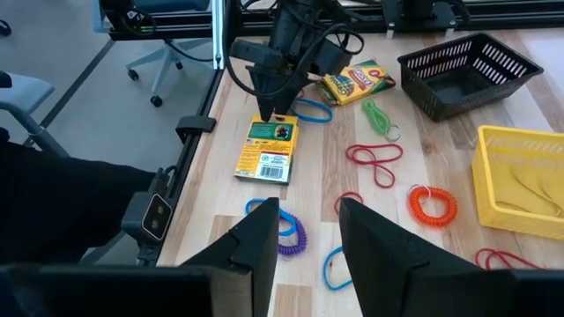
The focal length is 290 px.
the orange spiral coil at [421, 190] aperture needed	5.3 centimetres
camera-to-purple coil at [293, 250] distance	32.0 centimetres
